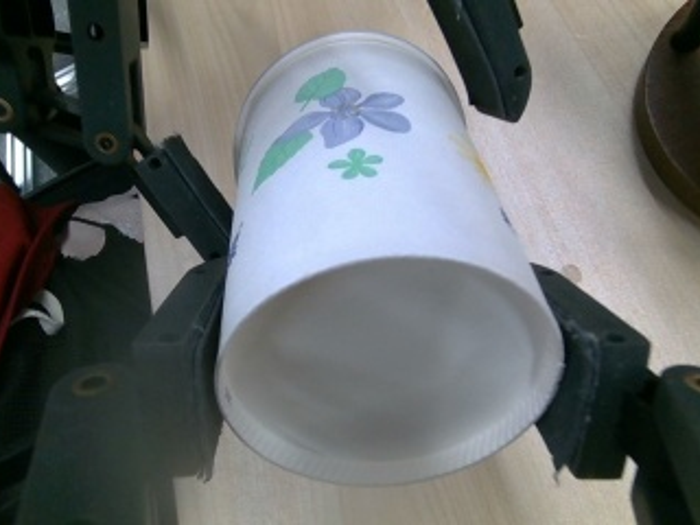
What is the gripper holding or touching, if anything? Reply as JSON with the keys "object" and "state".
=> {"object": "white cup with a floral pattern", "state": "held between the gripper's jaws"}
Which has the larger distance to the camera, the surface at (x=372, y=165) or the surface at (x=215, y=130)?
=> The surface at (x=215, y=130).
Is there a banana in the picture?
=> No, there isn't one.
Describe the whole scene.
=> Dark gripper jaws are on either side of a white cup decorated with purple, green and yellow flowers and leaves, above a light wood surface. A dark brown round object is at the upper right. Something red and some dark material are at the left edge.
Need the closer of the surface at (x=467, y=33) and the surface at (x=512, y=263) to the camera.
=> The surface at (x=512, y=263).
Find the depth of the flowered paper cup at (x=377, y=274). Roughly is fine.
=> 0.05 metres.
